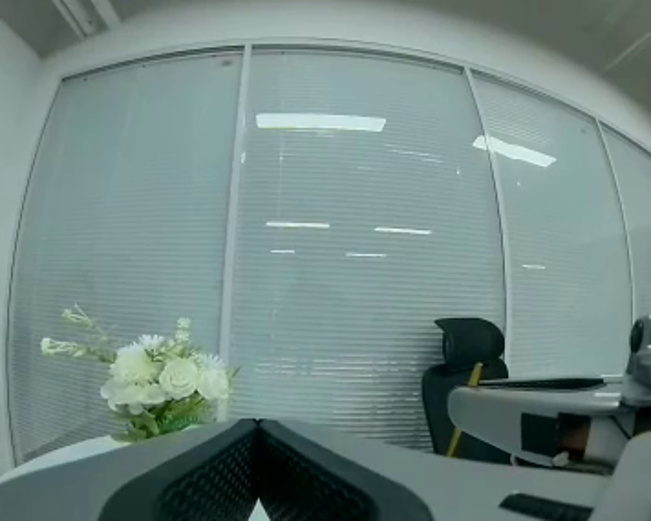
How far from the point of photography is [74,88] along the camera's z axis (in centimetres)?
98.2

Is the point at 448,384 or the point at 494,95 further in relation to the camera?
the point at 494,95

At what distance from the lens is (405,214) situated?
1.086 m

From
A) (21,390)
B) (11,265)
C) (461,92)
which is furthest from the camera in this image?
(461,92)

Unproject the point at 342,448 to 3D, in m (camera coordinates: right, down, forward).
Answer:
(0.008, 0.062, 0.082)

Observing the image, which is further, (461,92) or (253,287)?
(461,92)

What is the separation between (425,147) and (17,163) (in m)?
1.986

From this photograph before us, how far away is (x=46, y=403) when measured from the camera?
705 mm

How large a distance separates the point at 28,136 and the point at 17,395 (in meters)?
1.352

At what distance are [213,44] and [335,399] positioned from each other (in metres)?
1.670

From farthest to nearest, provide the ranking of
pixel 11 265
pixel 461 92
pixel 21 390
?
pixel 461 92, pixel 11 265, pixel 21 390

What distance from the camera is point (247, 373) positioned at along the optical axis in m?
0.885

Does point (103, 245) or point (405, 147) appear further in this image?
point (405, 147)

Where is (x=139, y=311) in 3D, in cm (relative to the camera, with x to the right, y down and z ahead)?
(-68.2, 18.6, 85.9)

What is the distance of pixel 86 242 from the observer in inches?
34.15

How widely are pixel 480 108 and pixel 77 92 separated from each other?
2.059m

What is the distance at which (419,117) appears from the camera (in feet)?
3.916

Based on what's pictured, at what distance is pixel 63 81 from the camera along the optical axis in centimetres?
97.5

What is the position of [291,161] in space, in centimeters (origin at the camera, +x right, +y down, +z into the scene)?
(-12.3, -39.0, 105.6)

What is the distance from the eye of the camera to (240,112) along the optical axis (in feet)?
3.485

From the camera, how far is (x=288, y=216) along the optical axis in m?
1.011

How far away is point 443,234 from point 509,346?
535 millimetres

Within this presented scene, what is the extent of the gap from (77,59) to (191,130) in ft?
3.405
